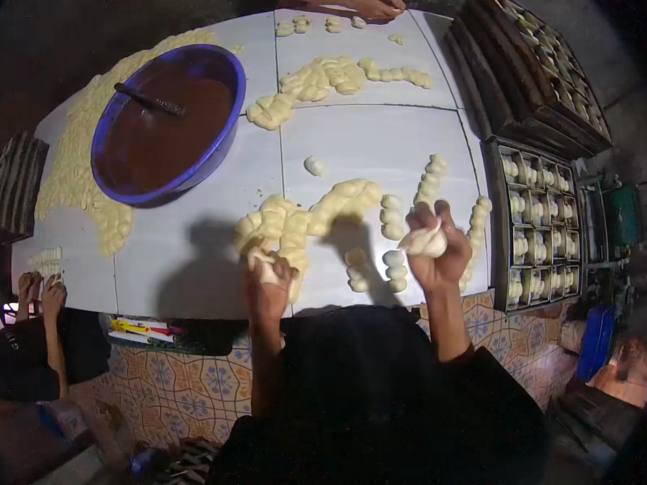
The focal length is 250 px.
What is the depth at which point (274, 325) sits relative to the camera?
410mm

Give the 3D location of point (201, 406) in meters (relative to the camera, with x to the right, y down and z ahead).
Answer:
(-0.822, 1.159, 1.302)

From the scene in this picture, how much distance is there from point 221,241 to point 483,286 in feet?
2.13

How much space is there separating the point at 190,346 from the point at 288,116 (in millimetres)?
727

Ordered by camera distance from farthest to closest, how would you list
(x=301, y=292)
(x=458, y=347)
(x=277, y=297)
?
1. (x=301, y=292)
2. (x=277, y=297)
3. (x=458, y=347)

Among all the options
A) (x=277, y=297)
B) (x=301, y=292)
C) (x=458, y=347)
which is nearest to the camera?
(x=458, y=347)

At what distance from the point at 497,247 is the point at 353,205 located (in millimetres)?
396

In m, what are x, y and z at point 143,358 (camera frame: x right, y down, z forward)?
(-1.298, 0.864, 1.320)

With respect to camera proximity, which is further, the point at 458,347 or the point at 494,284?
the point at 494,284

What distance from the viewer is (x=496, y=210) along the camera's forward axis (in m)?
0.53

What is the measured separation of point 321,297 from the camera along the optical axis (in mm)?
515

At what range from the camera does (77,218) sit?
0.49 m

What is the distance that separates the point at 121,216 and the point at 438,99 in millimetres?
921

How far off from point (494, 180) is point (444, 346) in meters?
0.46

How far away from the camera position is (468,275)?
52.1 cm

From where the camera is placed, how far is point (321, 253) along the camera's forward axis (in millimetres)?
521

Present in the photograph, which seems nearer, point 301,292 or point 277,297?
point 277,297

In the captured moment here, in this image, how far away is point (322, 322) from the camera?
1.528 ft

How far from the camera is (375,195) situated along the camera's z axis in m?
0.53

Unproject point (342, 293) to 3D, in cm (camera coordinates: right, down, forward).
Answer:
(4.2, 10.8, 52.2)

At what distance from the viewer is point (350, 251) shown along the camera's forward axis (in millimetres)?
509

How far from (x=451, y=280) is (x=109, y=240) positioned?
2.569 ft
